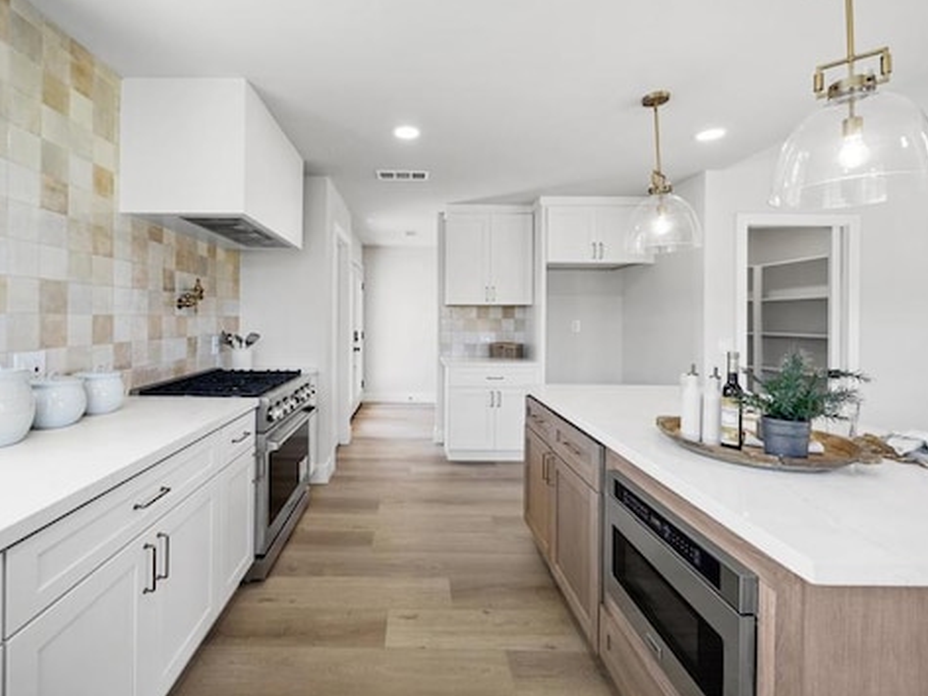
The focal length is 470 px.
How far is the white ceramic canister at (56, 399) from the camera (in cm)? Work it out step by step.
Edges: (34, 402), (87, 402)
Physical span ≈ 18.0 cm
Span in the image = 87 − 34 = 53 px
Distance from the camera = focal length × physical span / span in the image = 470 × 18.0 / 53 = 159.6 cm
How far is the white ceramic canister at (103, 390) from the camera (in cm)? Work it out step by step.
Edges: (84, 392), (126, 392)
Physical span ≈ 16.3 cm
Span in the image = 126 − 84 = 42 px
Distance from the camera = focal length × physical span / span in the image = 470 × 16.3 / 42 = 182.4 cm
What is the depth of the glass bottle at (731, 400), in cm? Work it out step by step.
Edges: (734, 351), (732, 448)
Physical span ≈ 30.3 cm
Span in the image = √((734 − 732)² + (448 − 351)²) = 97 px
Distance from the camera = focal length × physical span / span in the image = 470 × 30.3 / 97 = 146.8 cm
